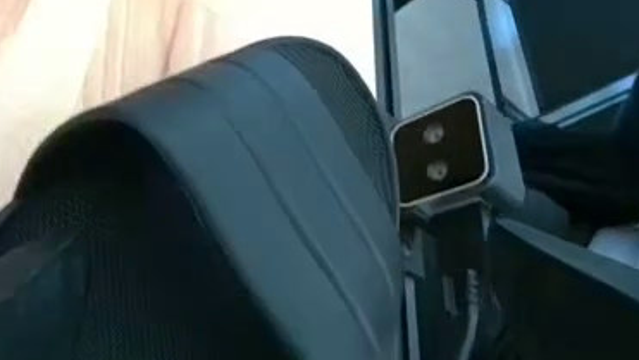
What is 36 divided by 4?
It's 9.
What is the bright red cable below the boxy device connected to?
The cable below the boxy device is grey, not red, and I can't tell where it leads.
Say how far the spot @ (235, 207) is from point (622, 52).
Just about 323.4 centimetres.
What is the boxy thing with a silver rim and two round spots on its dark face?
It looks like a small camera or sensor module.
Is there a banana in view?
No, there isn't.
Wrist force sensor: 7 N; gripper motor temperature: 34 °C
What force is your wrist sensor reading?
My wrist force sensor is reading 7 N.
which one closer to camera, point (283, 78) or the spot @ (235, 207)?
The spot @ (235, 207) is nearer.
